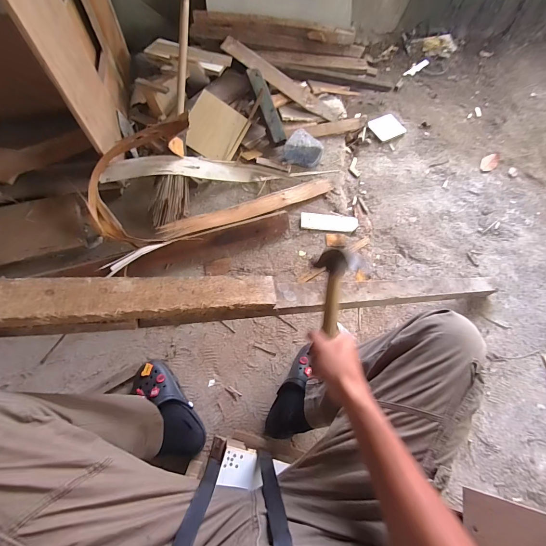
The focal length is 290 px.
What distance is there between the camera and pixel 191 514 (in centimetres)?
37.8

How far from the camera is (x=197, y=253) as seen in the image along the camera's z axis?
0.94 meters

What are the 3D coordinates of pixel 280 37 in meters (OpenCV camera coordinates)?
(0.031, -0.980, 1.208)

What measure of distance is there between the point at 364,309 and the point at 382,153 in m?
0.71

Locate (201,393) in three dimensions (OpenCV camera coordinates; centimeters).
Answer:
(-19.2, 32.0, 77.2)

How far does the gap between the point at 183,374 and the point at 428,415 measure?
0.60 meters

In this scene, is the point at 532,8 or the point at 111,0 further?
the point at 532,8

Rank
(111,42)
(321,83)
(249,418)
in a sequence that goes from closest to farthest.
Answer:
(249,418)
(111,42)
(321,83)

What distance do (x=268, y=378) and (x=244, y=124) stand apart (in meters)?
0.91

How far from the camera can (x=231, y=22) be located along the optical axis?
1.16 m

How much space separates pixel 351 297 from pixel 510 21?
6.136 ft

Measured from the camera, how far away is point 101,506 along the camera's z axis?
13.85 inches

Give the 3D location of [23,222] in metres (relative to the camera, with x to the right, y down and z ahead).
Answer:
(-0.766, -0.154, 0.889)

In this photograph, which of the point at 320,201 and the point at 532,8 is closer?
the point at 320,201

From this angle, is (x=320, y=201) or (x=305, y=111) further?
(x=305, y=111)

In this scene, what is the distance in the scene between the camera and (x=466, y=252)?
3.430 feet

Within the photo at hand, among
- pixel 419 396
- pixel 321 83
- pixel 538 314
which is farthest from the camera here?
pixel 321 83

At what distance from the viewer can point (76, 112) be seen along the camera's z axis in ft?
2.49

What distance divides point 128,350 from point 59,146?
33.38 inches

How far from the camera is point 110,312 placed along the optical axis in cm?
43.4

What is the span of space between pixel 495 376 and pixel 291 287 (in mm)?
725

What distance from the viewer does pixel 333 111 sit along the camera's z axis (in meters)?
1.22

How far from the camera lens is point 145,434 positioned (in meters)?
0.55
